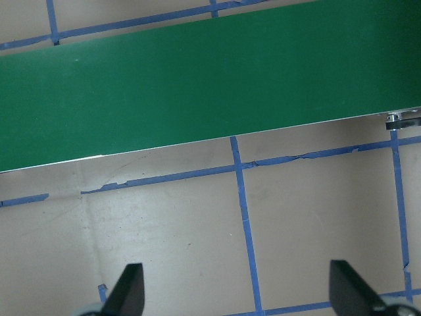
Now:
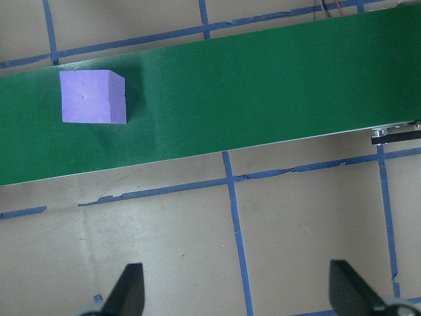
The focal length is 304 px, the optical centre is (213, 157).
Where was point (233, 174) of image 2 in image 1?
[242, 161]
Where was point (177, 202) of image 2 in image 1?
[183, 190]
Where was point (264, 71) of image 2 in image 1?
[276, 51]
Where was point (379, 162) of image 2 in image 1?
[392, 148]
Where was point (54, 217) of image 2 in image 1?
[57, 205]
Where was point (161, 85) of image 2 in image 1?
[168, 67]
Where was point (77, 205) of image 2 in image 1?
[81, 192]
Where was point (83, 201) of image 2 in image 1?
[87, 188]
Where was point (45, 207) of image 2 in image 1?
[47, 195]
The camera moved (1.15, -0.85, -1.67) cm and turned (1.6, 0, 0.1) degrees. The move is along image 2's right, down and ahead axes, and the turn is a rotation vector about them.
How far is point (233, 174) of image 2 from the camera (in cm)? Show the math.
In image 1: (242, 161)
Lens distortion: small
With the camera's turn undone = (242, 161) rotated by (-1.6, 0, -0.1) degrees = (242, 169)
Shift in x = 242 - 233 = 9 px, too small to triangulate
Depth ≈ 48.7 cm
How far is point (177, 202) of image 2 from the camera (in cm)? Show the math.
In image 1: (183, 190)
Lens distortion: small
With the camera's turn undone = (183, 190) rotated by (-1.6, 0, -0.1) degrees = (183, 199)
Shift in x = 183 - 177 = 6 px, too small to triangulate
Depth ≈ 49.3 cm
